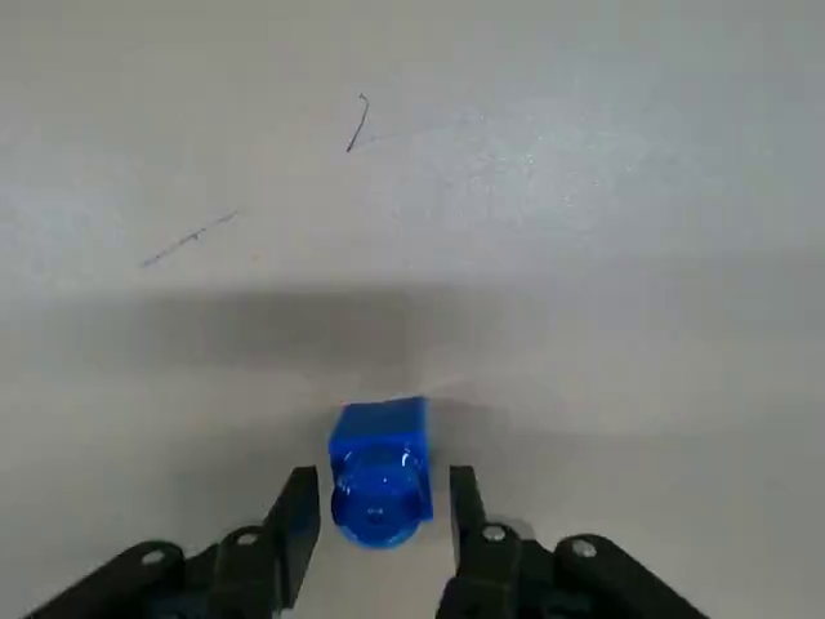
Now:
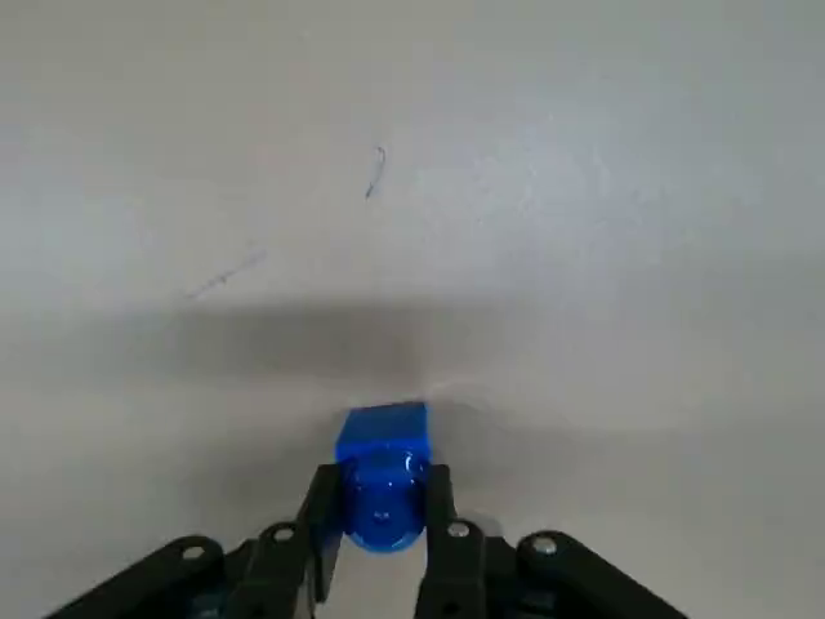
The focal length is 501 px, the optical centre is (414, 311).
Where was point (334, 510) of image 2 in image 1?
on the gripper
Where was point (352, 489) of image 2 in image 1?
moved
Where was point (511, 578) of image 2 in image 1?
on the gripper
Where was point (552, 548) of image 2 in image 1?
on the gripper
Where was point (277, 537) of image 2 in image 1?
on the gripper
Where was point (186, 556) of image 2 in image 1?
on the gripper
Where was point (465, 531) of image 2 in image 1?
on the gripper
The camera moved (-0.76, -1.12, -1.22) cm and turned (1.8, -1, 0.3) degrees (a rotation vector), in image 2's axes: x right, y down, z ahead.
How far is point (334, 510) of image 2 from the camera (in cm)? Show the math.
Match in image 1: it moves with the camera, so can't triangulate
Estimated depth ≈ 13.1 cm
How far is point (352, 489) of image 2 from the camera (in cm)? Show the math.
Match in image 1: it moved, so can't triangulate
Estimated depth ≈ 14.6 cm
